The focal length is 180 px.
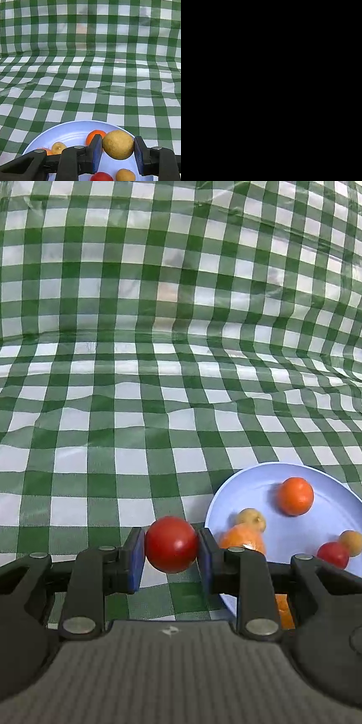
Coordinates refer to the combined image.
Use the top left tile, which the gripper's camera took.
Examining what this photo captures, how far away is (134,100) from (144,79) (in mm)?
87

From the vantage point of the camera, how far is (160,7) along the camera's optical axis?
460 mm

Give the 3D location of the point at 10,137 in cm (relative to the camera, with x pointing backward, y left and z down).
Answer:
(-32.3, 15.9, 8.8)

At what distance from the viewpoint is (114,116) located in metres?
0.352

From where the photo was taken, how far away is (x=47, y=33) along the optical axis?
54.2cm

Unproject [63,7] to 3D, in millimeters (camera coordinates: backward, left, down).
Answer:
(-500, 88, -244)

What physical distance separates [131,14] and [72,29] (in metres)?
0.180

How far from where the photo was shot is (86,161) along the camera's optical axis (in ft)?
0.311

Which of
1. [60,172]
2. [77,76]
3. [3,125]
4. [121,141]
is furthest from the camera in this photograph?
[77,76]

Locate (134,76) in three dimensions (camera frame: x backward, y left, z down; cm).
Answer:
(-45.0, -10.9, -3.4)

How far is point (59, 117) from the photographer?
359mm

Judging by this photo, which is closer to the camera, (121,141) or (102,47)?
(121,141)

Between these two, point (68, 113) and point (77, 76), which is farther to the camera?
point (77, 76)

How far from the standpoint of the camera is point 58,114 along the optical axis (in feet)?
1.198

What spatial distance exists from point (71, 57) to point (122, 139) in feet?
1.468

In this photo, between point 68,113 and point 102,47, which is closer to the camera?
point 68,113

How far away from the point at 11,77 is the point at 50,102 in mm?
176

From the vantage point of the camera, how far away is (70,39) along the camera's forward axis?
1.771 ft

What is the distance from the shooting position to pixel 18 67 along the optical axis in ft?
1.716

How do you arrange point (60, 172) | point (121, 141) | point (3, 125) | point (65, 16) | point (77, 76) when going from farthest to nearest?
point (65, 16) → point (77, 76) → point (3, 125) → point (121, 141) → point (60, 172)

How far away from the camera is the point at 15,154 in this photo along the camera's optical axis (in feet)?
0.944

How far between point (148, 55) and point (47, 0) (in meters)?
0.350

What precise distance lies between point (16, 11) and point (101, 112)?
0.430m
